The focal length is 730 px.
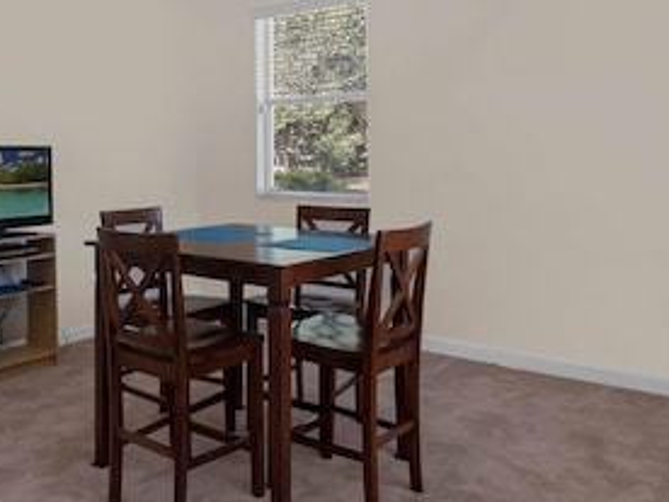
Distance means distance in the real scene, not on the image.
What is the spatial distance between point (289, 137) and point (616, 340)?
2.42 m

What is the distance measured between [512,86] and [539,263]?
1014mm

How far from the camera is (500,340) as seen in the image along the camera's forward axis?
15.2ft

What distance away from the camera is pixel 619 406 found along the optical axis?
13.1 feet

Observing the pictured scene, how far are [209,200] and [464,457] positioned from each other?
10.2 feet

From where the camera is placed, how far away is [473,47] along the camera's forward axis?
14.8 feet

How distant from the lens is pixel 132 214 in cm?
334

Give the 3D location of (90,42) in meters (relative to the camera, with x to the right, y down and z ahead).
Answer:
(-1.66, -1.42, 4.64)

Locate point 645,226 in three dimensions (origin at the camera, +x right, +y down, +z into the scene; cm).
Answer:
(154, -16, 419)

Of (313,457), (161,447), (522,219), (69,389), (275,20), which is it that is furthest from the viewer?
(275,20)

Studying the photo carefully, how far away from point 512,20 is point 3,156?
305 cm

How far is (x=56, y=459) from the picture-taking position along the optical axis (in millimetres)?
2884

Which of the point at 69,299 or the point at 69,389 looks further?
the point at 69,299

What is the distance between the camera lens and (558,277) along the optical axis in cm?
443

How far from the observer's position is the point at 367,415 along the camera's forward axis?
2572mm

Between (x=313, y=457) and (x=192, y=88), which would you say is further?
(x=192, y=88)

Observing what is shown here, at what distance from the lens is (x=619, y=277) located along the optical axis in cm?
428

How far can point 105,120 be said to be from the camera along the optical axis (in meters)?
4.83

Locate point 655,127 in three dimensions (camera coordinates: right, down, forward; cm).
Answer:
(159, -66, 409)

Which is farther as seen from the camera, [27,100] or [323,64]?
[323,64]

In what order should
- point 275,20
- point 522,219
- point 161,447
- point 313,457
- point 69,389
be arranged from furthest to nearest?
point 275,20 > point 522,219 > point 69,389 > point 313,457 > point 161,447

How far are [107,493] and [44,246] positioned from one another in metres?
1.84

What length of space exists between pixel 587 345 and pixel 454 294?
749mm
